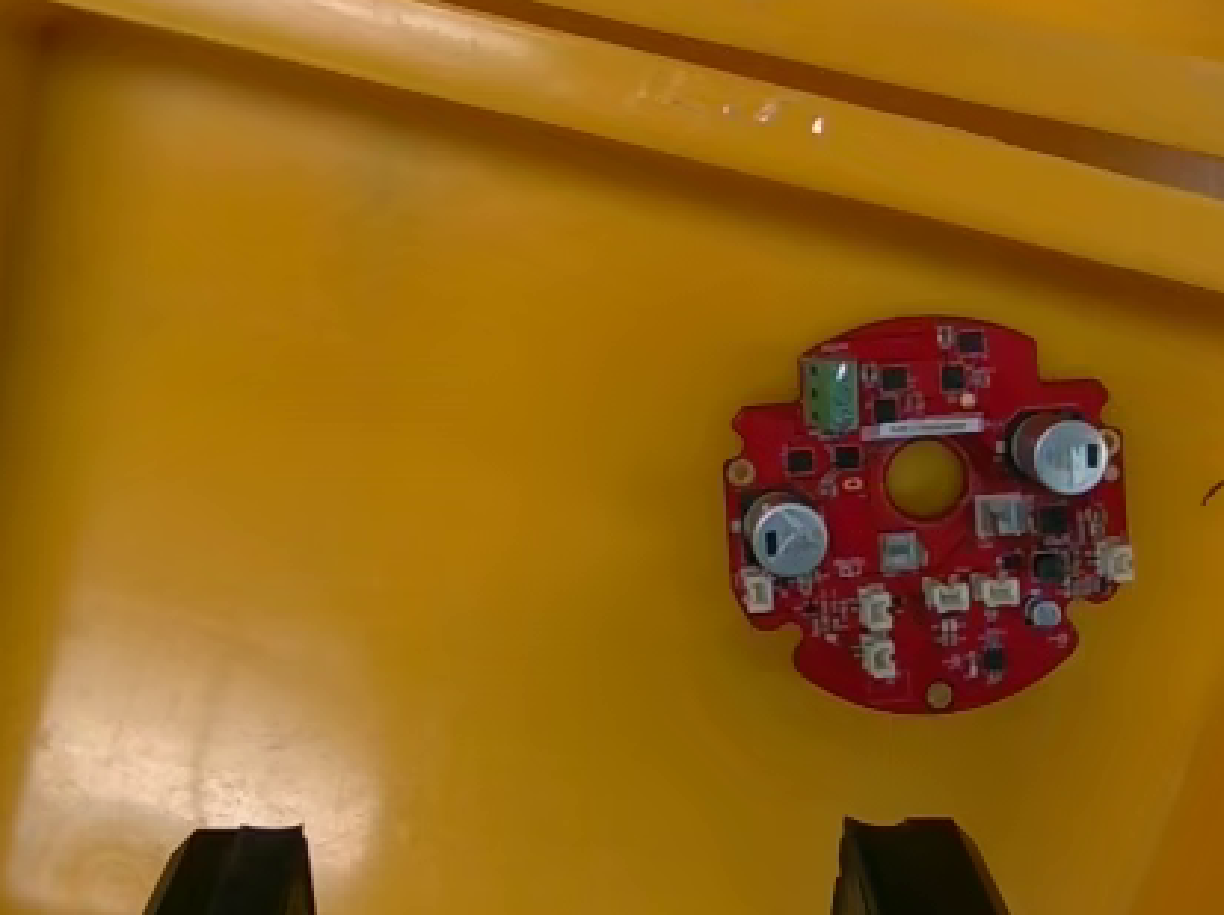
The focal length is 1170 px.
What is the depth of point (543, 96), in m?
0.192
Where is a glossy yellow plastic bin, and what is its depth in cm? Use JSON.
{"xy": [345, 226], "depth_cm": 26.0}
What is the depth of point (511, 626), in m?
0.279
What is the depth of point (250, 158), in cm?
25.7
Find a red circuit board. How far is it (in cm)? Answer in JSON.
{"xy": [994, 593], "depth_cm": 26.4}
